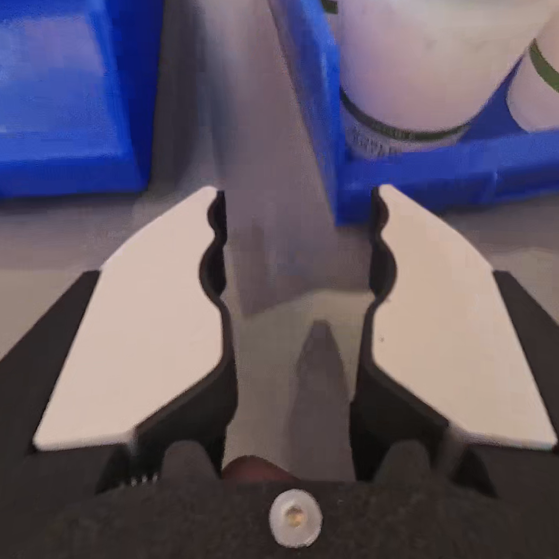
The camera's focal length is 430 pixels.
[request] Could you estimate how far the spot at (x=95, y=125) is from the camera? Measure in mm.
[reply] 224 millimetres
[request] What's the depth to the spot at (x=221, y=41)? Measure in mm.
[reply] 251 millimetres
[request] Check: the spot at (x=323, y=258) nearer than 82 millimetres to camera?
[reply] no
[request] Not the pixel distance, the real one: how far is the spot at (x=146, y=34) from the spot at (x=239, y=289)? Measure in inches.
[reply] 5.2 inches
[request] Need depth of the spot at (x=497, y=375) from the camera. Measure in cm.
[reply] 7.1 centimetres
